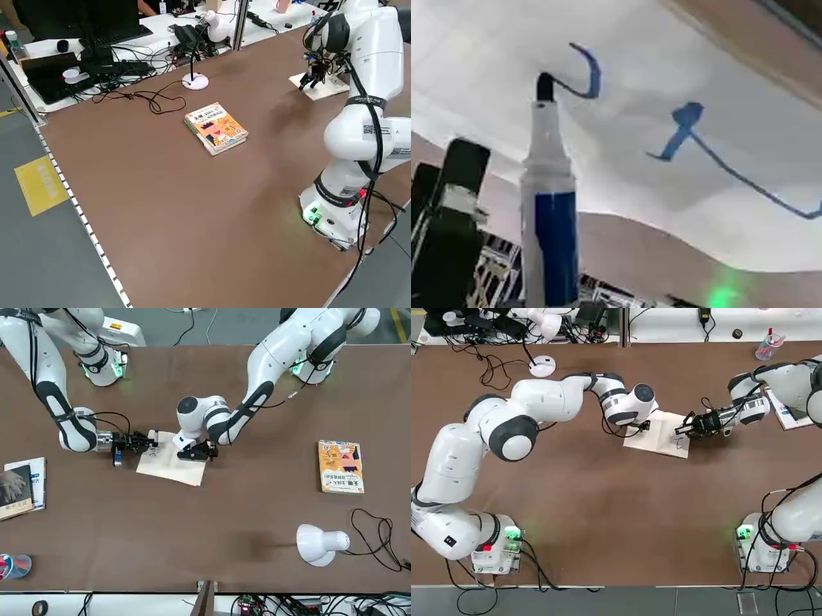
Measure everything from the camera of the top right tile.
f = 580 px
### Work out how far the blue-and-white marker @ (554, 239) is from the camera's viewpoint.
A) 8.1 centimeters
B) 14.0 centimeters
B) 14.0 centimeters

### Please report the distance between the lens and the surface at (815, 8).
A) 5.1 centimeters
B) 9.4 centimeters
B) 9.4 centimeters

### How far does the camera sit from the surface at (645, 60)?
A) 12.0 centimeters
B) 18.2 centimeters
A) 12.0 centimeters

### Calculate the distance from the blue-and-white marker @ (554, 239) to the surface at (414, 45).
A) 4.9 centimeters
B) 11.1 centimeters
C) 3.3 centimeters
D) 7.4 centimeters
D) 7.4 centimeters

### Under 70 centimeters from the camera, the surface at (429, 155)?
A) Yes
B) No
A) Yes

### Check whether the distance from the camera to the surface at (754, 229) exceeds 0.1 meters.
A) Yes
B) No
A) Yes

